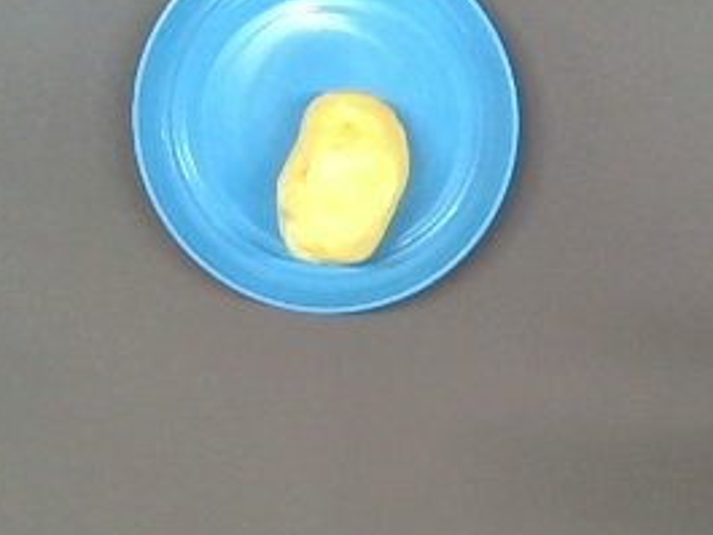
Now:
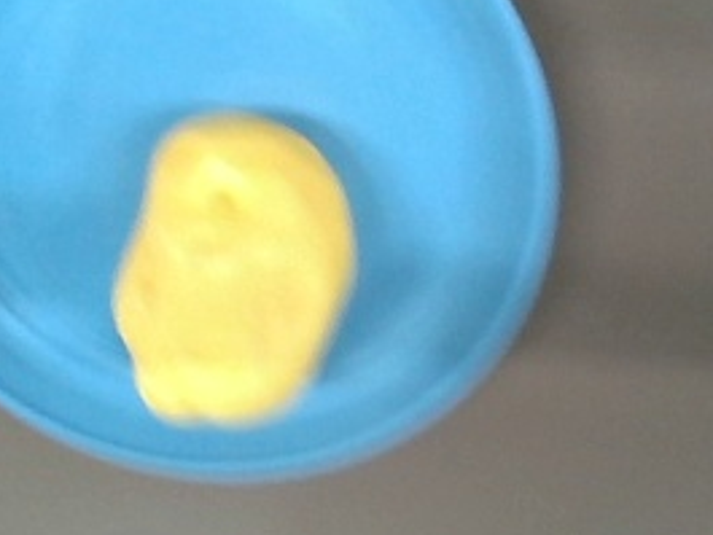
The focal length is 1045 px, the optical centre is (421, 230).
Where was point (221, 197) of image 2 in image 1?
[347, 124]
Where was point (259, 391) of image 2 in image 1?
[357, 240]
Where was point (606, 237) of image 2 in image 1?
[550, 180]
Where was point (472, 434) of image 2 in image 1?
[470, 307]
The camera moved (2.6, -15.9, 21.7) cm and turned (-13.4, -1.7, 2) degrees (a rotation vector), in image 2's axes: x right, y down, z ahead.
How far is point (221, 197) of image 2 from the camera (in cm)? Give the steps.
Match in image 1: (347, 124)
Lens distortion: small
Without the rotation = (347, 124) rotated by (13.4, 1.7, -2) degrees = (367, -131)
Disparity in y = -131 - 197 = -328 px
Pixels from centre = -131 - 230 = -361 px
Depth = (focal length * move down - pixels from centre * move ahead) / disparity = (1045 * (-15.9) - (-361) * 21.7) / (-328) = (-16615.5 - (-7833.7)) / (-328) = -8781.8 / (-328) = 26.8 cm
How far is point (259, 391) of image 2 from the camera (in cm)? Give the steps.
Match in image 1: (357, 240)
Lens distortion: small
Without the rotation = (357, 240) rotated by (13.4, 1.7, -2) degrees = (383, -6)
Disparity in y = -6 - 391 = -397 px
Pixels from centre = -6 - 230 = -236 px
Depth = (focal length * move down - pixels from centre * move ahead) / disparity = (1045 * (-15.9) - (-236) * 21.7) / (-397) = (-16615.5 - (-5121.2)) / (-397) = -11494.3 / (-397) = 29.0 cm
